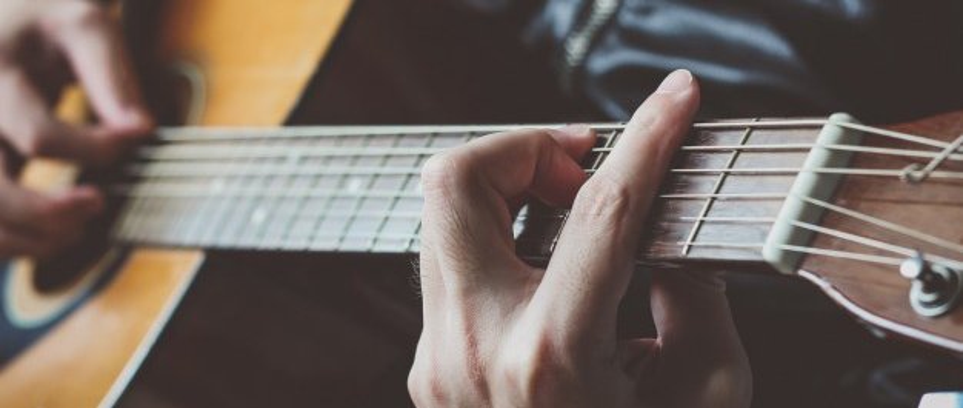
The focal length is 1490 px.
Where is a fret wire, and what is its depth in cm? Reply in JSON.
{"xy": [716, 191], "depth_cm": 40.0}
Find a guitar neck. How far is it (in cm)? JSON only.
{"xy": [385, 188], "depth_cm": 50.3}
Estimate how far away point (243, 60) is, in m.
0.652
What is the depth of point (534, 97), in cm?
64.0
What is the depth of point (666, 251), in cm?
39.5
